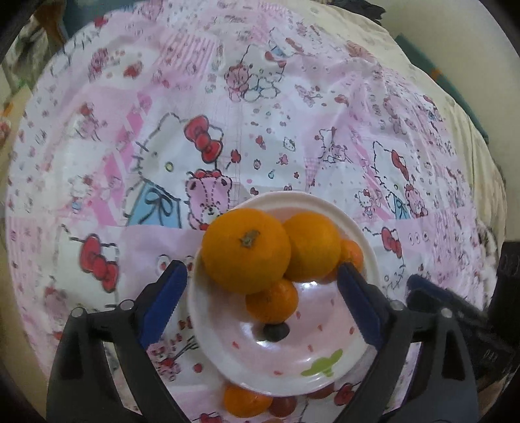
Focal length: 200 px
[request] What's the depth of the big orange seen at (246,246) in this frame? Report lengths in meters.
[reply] 0.116
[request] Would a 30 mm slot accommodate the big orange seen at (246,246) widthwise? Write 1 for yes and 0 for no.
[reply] 0
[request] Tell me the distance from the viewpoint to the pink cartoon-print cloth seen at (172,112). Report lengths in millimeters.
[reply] 199
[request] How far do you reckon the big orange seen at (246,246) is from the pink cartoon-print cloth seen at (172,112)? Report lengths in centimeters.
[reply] 18.4
